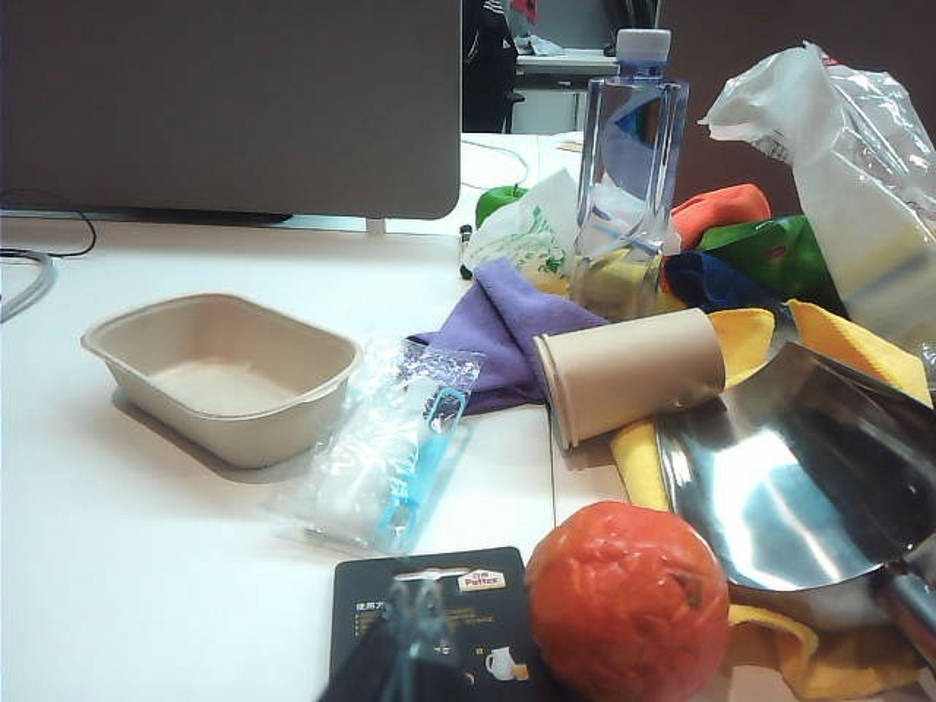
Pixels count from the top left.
Is the paper cup near (631, 376) small enough across to fit a 7.4 centimetres opening? Reply YES or NO. -> YES.
What's the span of the paper cup near (631, 376) along its longest direction? -> 9.9 centimetres or so.
Figure out whether the orange near (628, 600) or the purple cloth near (506, 328) is nearer the camera. -> The orange is the nearer one.
The paper cup near (631, 376) and the beige tray near (220, 373): which one is nearer to the camera? -> The paper cup is closer.
